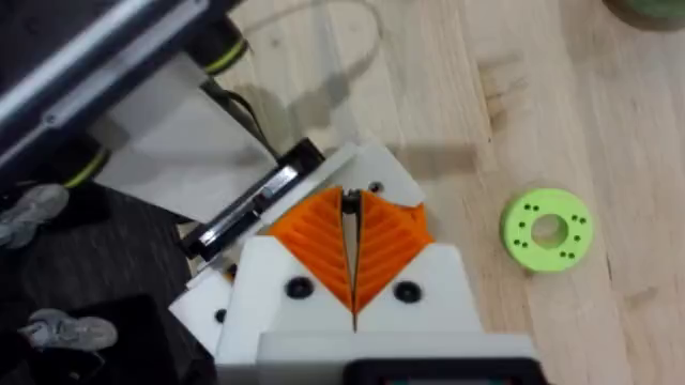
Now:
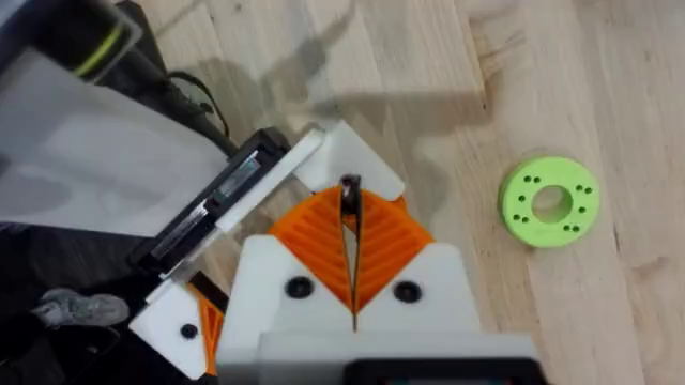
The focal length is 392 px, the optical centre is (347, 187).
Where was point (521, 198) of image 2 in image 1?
[522, 224]
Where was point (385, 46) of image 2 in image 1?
[403, 83]
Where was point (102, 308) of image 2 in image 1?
[89, 331]
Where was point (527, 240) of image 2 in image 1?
[526, 263]
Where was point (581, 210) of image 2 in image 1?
[576, 238]
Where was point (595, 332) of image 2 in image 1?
[590, 358]
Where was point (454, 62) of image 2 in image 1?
[463, 100]
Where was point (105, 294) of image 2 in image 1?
[94, 317]
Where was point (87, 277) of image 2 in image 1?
[78, 299]
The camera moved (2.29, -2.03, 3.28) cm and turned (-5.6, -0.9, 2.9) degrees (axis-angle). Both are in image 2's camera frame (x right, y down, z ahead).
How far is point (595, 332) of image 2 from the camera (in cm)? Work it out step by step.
Same point in image 1: (590, 358)
Lens distortion: small
Without the rotation = (590, 358) rotated by (5.6, 0.9, -2.9) degrees = (597, 303)
Disparity in y = 303 − 332 = -29 px
Pixels from centre = 303 − 187 = 116 px
Depth = (focal length × move down − pixels from centre × move ahead) / disparity = (392 × (-2.03) − 116 × 3.28) / (-29) = (-795.76 − 380.48) / (-29) = -1176.24 / (-29) = 40.6 cm
